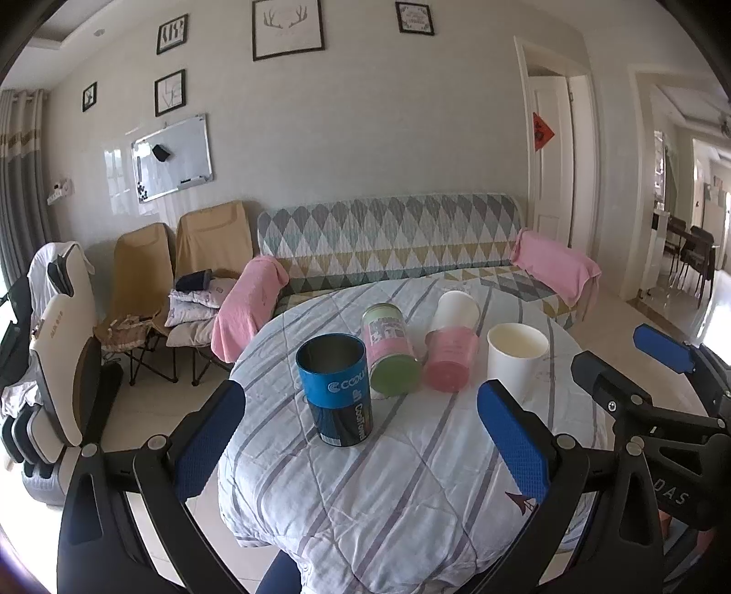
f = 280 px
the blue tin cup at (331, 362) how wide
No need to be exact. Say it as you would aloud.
six centimetres

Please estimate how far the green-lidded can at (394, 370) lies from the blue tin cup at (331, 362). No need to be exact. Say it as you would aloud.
eight centimetres

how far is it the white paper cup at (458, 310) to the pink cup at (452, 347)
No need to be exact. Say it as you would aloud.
nine centimetres

